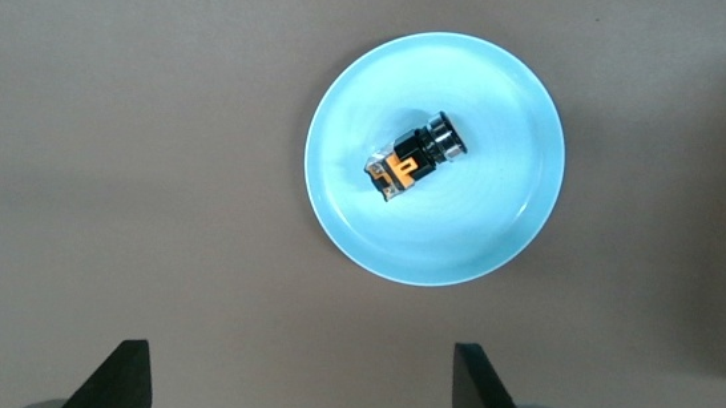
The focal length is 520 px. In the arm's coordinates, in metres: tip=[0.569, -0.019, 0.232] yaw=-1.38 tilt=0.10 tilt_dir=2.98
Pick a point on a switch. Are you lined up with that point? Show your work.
Switch: at (414, 161)
Going straight down, the gripper lands at: (330, 203)
Gap right in the image ≈ 0.059 m
Gap up in the image ≈ 0.036 m
Image right, in the arm's axes = (cos(yaw), sin(yaw)) = (cos(-1.38), sin(-1.38)) = (0.190, -0.982)
Image up, in the arm's axes = (-sin(yaw), cos(yaw)) = (0.982, 0.190)
Move = gap right · image right + gap up · image up = 0.059 · (0.190, -0.982) + 0.036 · (0.982, 0.190) = (0.047, -0.051) m
Target = tip + move = (0.569, -0.019) + (0.047, -0.051) = (0.616, -0.070) m
Length of the move = √(0.047² + (-0.051)²) = 0.069 m
Lined up (within 0.02 m)? 0.069 ≥ 0.02, so no
